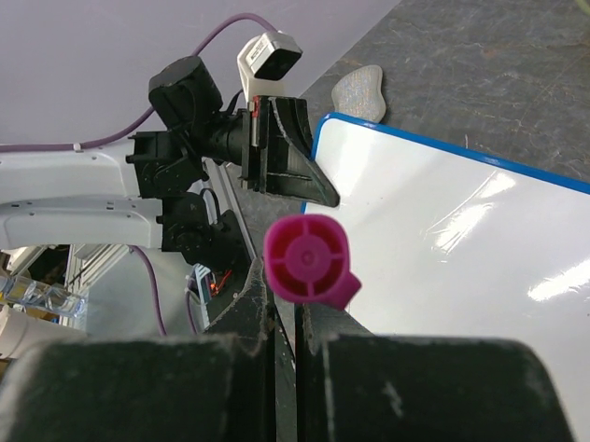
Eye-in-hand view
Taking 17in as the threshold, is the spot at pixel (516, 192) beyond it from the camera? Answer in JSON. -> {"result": false}
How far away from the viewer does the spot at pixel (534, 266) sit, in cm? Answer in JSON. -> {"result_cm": 24.9}
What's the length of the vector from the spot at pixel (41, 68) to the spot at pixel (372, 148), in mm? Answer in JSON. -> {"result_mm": 609}
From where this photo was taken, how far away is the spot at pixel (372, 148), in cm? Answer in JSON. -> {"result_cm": 31.9}
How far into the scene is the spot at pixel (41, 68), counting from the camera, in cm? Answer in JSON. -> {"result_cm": 61.0}
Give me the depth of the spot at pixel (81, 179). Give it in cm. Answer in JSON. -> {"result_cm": 40.9}
